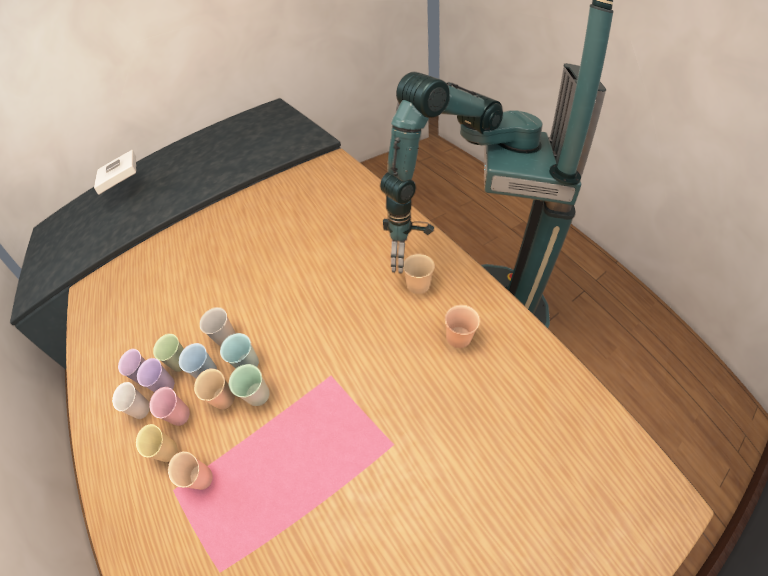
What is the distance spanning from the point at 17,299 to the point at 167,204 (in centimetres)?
95.1

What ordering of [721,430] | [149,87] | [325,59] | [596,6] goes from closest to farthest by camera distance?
[596,6] < [721,430] < [149,87] < [325,59]

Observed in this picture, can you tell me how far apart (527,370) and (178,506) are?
943 mm

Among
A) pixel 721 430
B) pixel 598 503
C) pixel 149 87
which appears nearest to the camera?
pixel 598 503

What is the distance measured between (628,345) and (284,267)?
5.821 ft

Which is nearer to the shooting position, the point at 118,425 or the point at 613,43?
the point at 118,425

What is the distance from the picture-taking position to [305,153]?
1530 mm

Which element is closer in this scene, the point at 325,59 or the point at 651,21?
the point at 651,21

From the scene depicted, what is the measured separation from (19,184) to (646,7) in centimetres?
351.9

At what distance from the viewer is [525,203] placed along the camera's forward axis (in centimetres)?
241.9

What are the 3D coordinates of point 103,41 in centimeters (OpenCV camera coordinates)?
(-149.9, -131.8, 121.8)

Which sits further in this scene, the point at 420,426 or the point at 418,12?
the point at 418,12

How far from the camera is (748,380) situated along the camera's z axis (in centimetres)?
134.4

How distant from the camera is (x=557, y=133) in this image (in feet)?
2.966

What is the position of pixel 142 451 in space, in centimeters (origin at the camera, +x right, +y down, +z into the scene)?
(-59.3, 40.1, 69.6)

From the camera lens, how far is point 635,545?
1.793 ft

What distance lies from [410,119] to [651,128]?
1585 millimetres

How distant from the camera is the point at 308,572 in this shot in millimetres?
597

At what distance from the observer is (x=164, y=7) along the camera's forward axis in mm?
1302

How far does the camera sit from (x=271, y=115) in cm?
186.0

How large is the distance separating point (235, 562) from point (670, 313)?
242.8 cm

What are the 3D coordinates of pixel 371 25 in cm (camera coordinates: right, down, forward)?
(-8.6, -180.3, 205.8)

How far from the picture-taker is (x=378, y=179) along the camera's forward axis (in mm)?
1407
